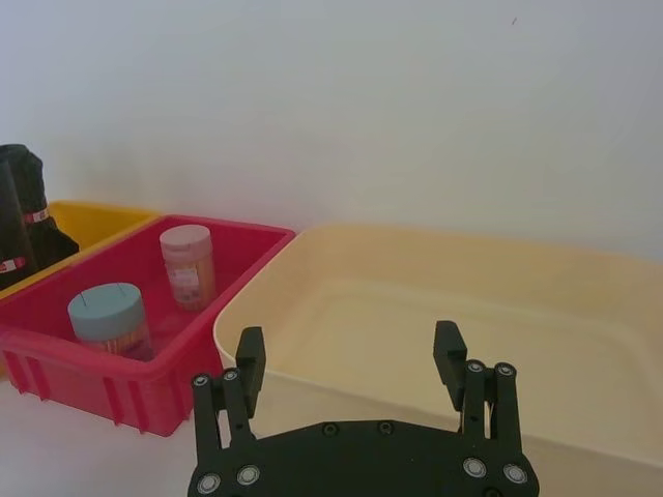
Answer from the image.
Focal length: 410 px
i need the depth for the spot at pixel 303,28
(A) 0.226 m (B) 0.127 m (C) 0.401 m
C
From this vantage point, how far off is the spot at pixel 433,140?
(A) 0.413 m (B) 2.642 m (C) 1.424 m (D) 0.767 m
A
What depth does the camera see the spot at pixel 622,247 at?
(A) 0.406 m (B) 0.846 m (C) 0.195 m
A
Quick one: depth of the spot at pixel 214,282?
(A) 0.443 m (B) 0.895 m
A
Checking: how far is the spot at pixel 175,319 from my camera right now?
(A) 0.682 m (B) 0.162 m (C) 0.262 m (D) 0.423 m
D
